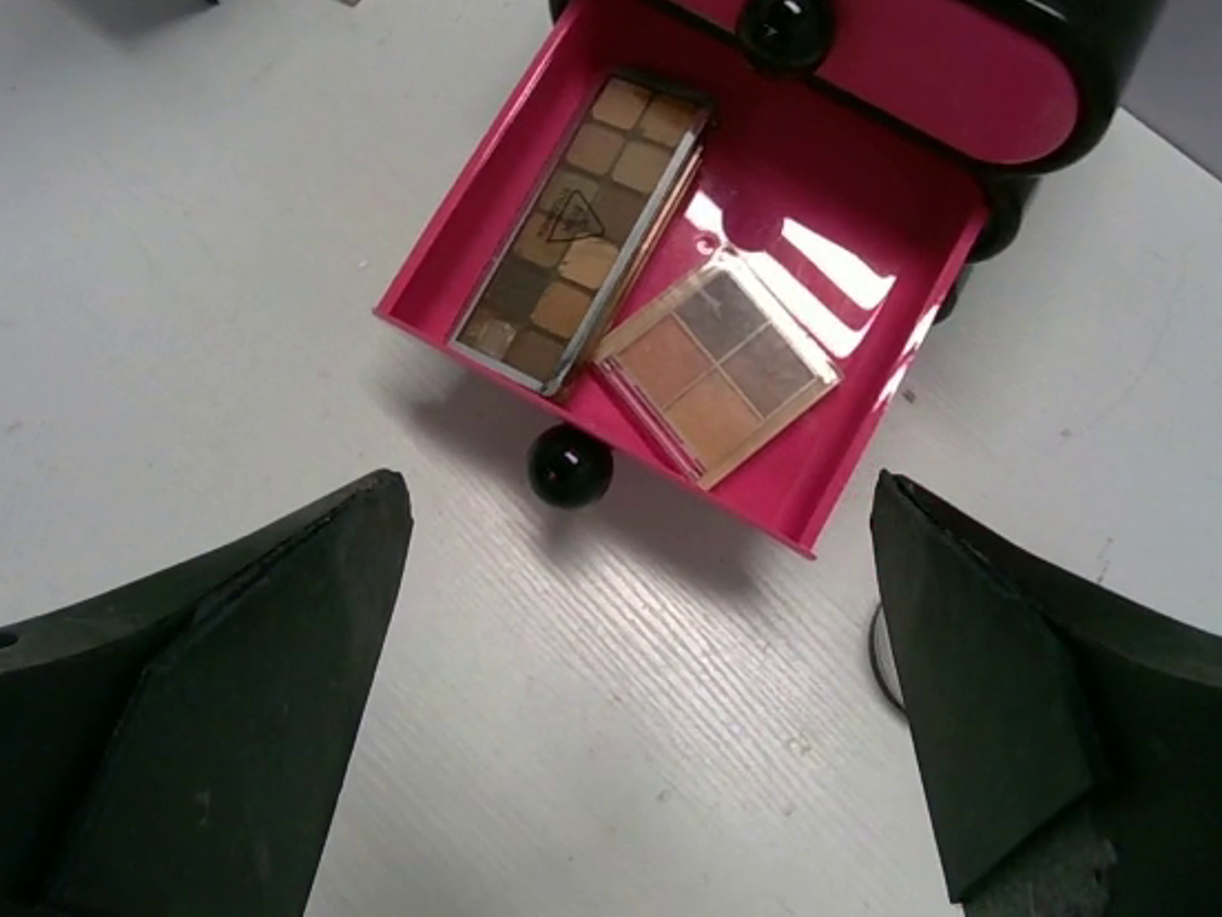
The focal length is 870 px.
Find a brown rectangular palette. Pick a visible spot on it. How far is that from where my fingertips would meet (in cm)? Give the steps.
Where the fingertips would meet: pixel (639, 495), depth ≈ 14.9 cm
Brown rectangular palette: pixel (618, 176), depth ≈ 32.8 cm
Ahead = object depth - fingertip depth = 32.8 - 14.9 = 17.9 cm
Right of the fingertips ≈ -1.5 cm
Down from the fingertips ≈ -10.1 cm
Distance = sqrt(ahead^2 + right^2 + down^2) = sqrt(17.9^2 + (-1.5)^2 + (-10.1)^2) = 20.6 cm
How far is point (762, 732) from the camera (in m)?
0.33
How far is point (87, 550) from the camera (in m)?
0.33
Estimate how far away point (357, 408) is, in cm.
36.4
